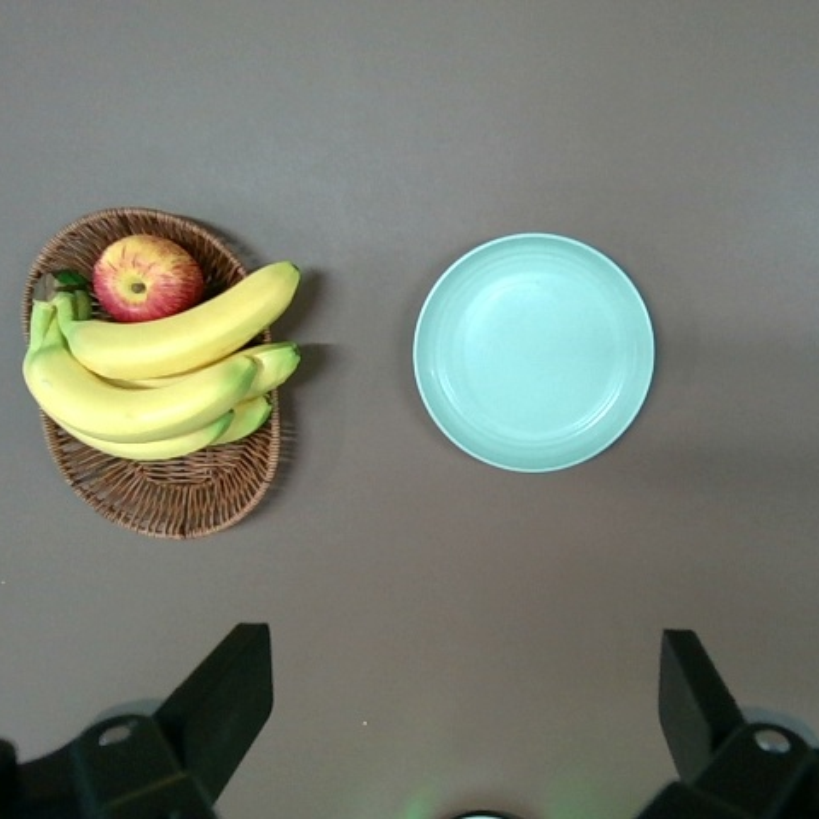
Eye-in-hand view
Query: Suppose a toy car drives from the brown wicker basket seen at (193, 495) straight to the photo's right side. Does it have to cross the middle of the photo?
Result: Yes.
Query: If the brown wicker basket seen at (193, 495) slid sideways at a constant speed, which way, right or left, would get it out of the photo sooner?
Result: Left.
